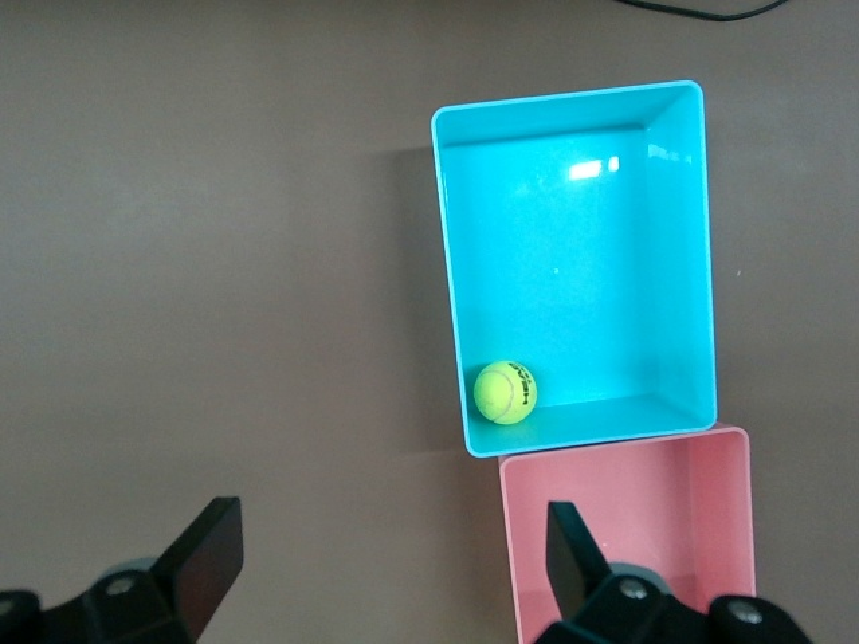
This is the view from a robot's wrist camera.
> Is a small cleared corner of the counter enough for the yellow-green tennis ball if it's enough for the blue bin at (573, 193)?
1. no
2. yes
2
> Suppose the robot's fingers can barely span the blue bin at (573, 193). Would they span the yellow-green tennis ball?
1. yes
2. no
1
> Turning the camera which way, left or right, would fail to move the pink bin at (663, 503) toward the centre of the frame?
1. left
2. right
1
